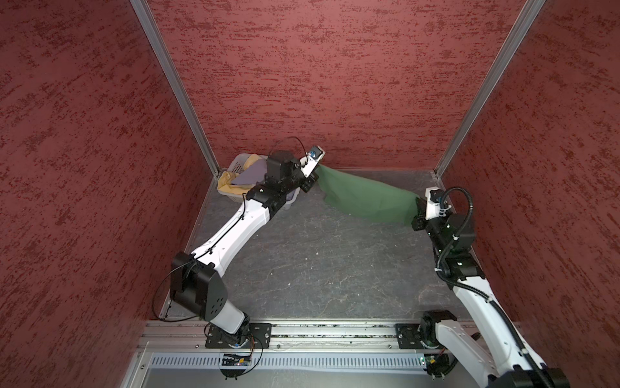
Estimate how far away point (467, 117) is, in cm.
102.8
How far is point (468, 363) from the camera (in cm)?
53.3
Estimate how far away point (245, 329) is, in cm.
67.1
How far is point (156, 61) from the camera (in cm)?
83.1
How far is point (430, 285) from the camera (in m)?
0.868
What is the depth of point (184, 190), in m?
1.008
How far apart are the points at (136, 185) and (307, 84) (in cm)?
68.8
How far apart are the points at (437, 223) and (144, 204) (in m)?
0.908
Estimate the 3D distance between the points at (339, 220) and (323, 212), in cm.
8.6
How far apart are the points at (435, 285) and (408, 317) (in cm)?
16.7
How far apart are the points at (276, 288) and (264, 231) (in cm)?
25.6
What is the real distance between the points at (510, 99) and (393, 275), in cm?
76.2
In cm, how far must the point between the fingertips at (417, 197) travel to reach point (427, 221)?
11.1
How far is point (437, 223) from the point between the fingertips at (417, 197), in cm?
12.9
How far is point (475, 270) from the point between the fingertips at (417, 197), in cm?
27.4
